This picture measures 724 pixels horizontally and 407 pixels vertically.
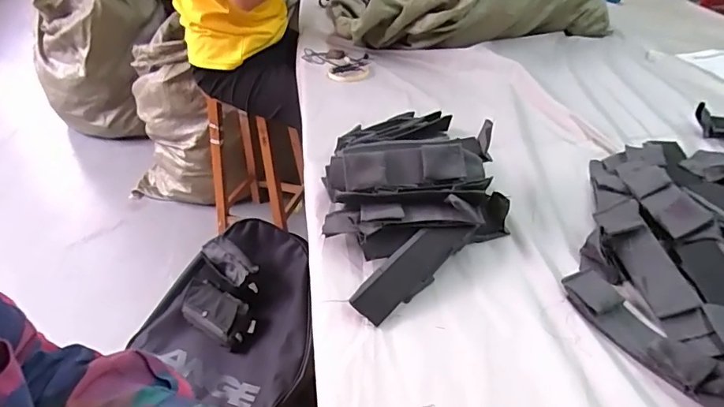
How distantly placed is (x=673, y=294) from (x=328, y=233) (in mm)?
389

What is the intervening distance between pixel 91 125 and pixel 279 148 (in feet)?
3.846

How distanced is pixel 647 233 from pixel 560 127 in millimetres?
349

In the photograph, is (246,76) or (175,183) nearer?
(246,76)

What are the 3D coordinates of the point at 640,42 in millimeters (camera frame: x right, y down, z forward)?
(716, -415, 1232)

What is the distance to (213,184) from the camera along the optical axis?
172.0 cm

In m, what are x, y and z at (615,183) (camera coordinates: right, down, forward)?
(0.361, -0.029, 0.682)

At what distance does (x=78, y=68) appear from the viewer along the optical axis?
212.3cm

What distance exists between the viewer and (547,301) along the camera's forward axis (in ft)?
1.685

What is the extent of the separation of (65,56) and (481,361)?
2.347m

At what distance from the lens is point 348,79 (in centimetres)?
106.2

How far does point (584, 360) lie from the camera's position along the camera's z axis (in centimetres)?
46.6

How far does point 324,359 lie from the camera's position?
0.501 metres

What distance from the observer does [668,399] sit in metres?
0.441

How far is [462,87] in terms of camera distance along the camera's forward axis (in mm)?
1003

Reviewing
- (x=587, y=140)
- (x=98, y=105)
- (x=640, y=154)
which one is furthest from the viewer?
(x=98, y=105)

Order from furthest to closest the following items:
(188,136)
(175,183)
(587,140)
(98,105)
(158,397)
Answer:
(98,105)
(175,183)
(188,136)
(587,140)
(158,397)

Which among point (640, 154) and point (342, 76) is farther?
point (342, 76)

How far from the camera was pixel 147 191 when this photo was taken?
1.991m

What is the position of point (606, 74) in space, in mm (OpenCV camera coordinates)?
(559, -295, 1096)

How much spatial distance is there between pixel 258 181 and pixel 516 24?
1.057 meters

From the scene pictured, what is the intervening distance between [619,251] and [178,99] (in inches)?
58.97

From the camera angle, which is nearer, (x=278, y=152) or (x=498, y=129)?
(x=498, y=129)
